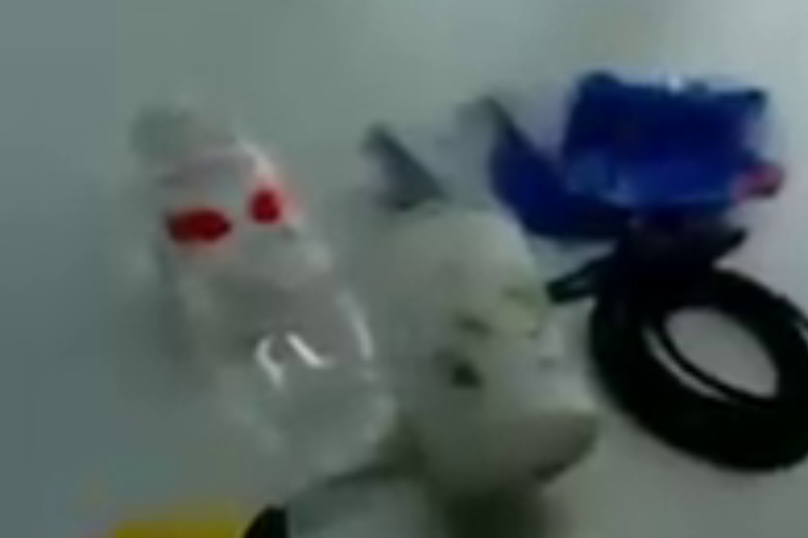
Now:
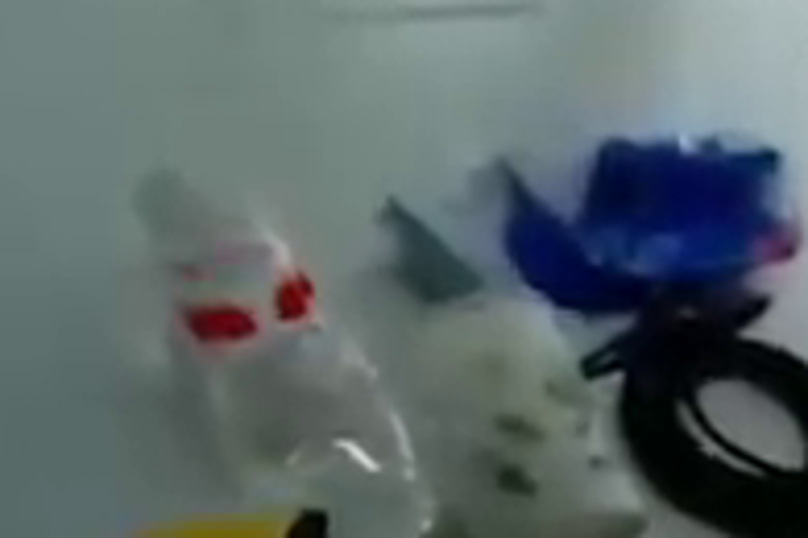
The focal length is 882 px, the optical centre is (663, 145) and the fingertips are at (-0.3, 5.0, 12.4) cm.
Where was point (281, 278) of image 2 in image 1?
[257, 185]
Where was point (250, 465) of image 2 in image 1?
[222, 365]
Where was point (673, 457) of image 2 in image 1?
[640, 381]
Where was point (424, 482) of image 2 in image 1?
[383, 383]
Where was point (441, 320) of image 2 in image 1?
[407, 228]
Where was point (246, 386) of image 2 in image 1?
[223, 293]
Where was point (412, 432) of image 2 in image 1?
[375, 337]
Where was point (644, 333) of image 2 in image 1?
[619, 261]
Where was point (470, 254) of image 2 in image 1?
[449, 178]
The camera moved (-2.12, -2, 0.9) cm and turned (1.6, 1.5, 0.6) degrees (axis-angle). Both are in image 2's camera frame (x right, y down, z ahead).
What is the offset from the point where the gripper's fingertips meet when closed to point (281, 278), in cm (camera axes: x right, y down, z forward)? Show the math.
Same point in image 1: (257, 185)
Lens distortion: too large to triangulate
Depth ~ 26.5 cm
Right of the camera ~ -12.4 cm
Down from the camera ~ 4.3 cm
From the fingertips = (right, down, depth) - fingertips = (-12.4, 4.3, 26.5) - (-0.3, 5.0, 12.4) = (-12.1, -0.7, 14.1) cm
If I closed now, would that point be between the fingertips? no
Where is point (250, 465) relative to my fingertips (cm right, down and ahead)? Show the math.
Same point in image 1: (222, 365)
Lens distortion: too large to triangulate
Depth ~ 24.8 cm
Right of the camera ~ -13.3 cm
Down from the camera ~ 10.3 cm
From the fingertips = (right, down, depth) - fingertips = (-13.3, 10.3, 24.8) - (-0.3, 5.0, 12.4) = (-13.0, 5.3, 12.4) cm
If I closed now, would that point be between the fingertips? no
